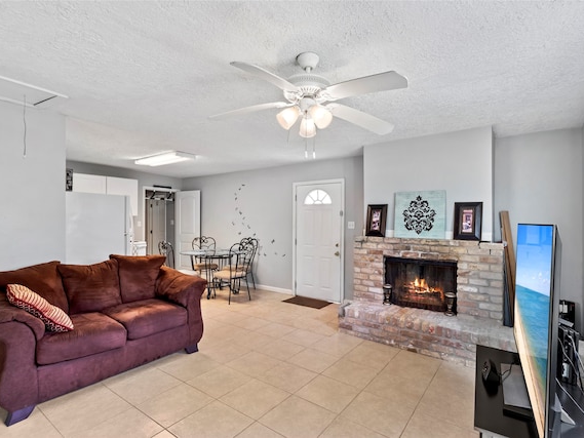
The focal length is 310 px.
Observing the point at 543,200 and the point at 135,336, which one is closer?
the point at 135,336

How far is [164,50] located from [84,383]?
98.8 inches

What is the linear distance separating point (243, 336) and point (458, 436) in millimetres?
2331

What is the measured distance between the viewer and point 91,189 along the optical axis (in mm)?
5430

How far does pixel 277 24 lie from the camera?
1.63 meters

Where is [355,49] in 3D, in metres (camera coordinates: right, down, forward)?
(0.38, -1.02, 1.88)

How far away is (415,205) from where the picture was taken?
3.82 m

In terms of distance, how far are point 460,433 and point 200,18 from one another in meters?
2.89

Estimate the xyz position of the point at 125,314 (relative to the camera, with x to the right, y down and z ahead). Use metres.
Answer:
(-1.51, 0.86, 2.83)

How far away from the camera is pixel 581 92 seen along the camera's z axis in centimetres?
247

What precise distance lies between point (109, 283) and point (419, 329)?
320 cm

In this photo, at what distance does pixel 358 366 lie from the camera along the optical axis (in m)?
2.96

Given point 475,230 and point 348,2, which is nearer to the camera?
point 348,2

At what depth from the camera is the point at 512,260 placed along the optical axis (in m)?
3.55

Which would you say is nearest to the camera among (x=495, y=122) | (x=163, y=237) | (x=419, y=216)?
(x=495, y=122)

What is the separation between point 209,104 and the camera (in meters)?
2.77

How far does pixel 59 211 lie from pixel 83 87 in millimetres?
1310

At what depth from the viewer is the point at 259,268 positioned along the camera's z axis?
621cm

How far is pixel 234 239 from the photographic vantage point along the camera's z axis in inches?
259

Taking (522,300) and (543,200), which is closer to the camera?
(522,300)

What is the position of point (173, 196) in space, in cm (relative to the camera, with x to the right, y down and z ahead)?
(-290, -56, 769)

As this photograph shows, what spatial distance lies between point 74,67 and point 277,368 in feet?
9.44

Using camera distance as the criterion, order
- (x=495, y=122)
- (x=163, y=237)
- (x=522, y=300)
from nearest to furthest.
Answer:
(x=522, y=300), (x=495, y=122), (x=163, y=237)
